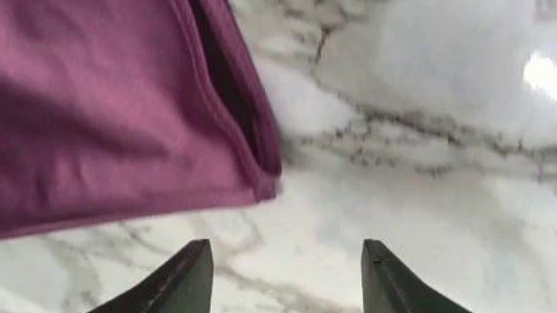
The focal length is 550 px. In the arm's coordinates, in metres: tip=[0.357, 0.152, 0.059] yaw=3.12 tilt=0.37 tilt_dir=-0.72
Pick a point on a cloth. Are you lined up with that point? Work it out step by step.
Cloth: pixel (57, 76)
Where the gripper would land: (328, 160)
Gap right in the picture ≈ -0.100 m
Gap up in the picture ≈ 0.019 m
Picture right, in the arm's axes = (cos(yaw), sin(yaw)) = (cos(3.12), sin(3.12)) = (-1.000, 0.022)
Picture up, in the arm's axes = (-sin(yaw), cos(yaw)) = (-0.022, -1.000)
Move = gap right * picture right + gap up * picture up = -0.100 * (-1.000, 0.022) + 0.019 * (-0.022, -1.000) = (0.100, -0.021) m
Target = tip + move = (0.357, 0.152) + (0.100, -0.021) = (0.457, 0.131) m
Distance to move = sqrt(0.100^2 + (-0.021)^2) = 0.102 m
Lined up (within 0.02 m)? 0.102 >= 0.02, so no
